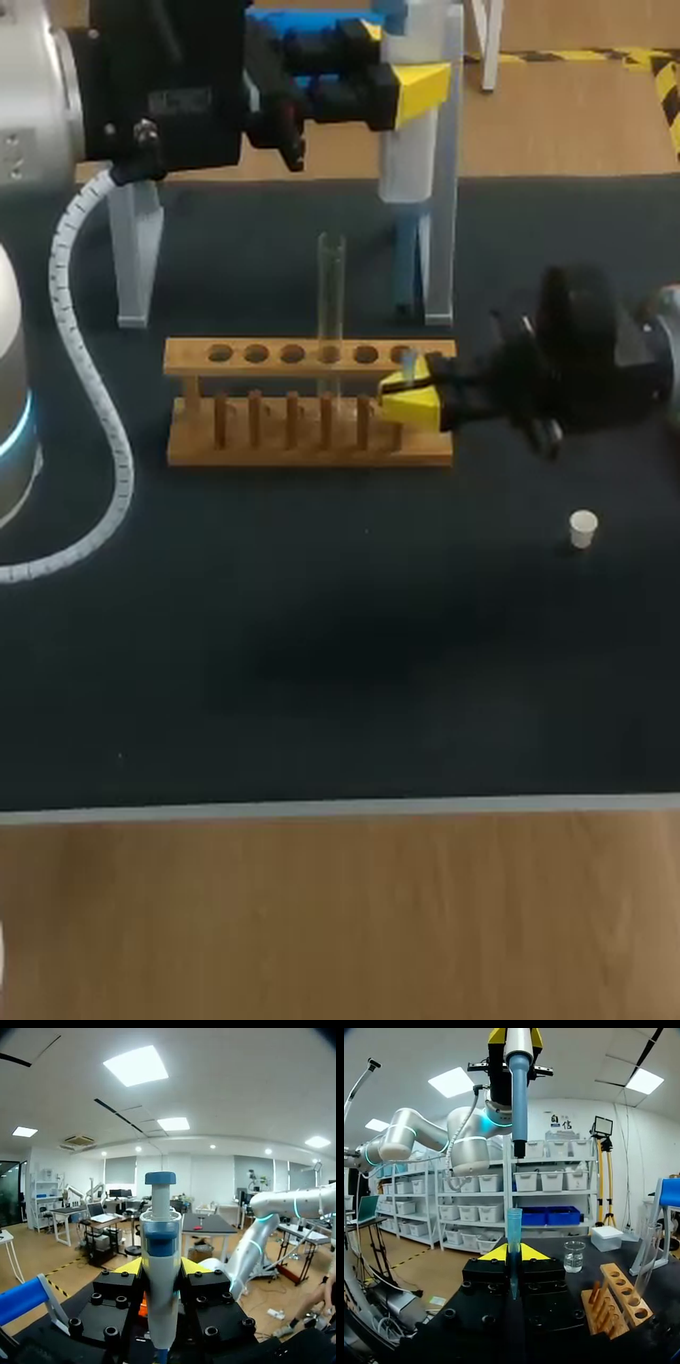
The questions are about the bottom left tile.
I need to know: is the point at (132, 1192) over 4 m from the camera? yep
Is the point at (243, 1202) located more distant from the camera compared to the point at (119, 1235)? yep
Which has the larger distance to the camera, the point at (119, 1146) or the point at (42, 1264)? point at (119, 1146)
How far away from the viewer does the point at (140, 1202) sit (m)? Leave out the unit. 5.14
Work out how far the point at (140, 1202) is from the point at (42, 1264). Measure in m. Leave out the unit. 3.81
